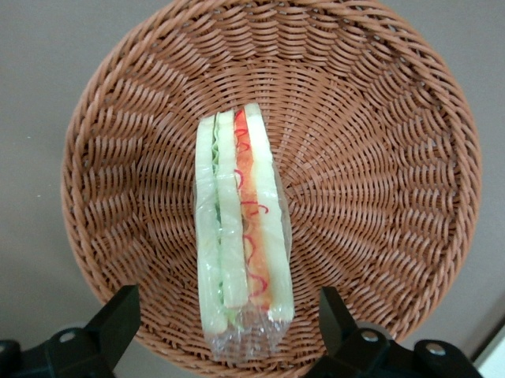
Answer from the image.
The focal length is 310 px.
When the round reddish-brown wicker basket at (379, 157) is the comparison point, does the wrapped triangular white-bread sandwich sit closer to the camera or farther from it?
closer
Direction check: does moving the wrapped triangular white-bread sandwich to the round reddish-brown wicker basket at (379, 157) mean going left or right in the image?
right
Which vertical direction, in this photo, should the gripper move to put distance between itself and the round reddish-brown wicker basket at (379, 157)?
down
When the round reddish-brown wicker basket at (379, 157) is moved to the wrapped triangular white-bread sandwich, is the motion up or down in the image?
down
